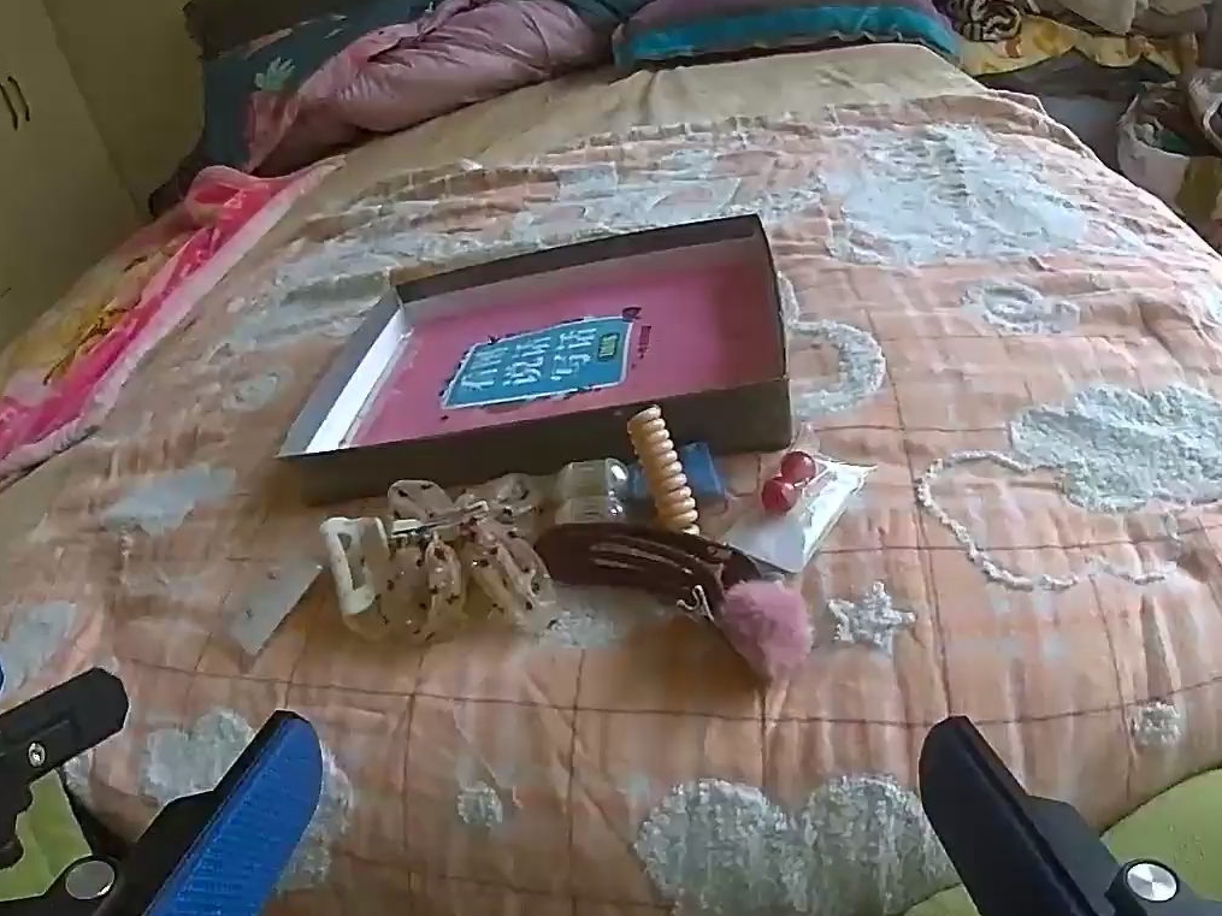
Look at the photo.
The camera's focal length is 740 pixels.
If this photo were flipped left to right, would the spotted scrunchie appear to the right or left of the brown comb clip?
Right
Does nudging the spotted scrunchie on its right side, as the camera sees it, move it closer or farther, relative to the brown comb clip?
Farther
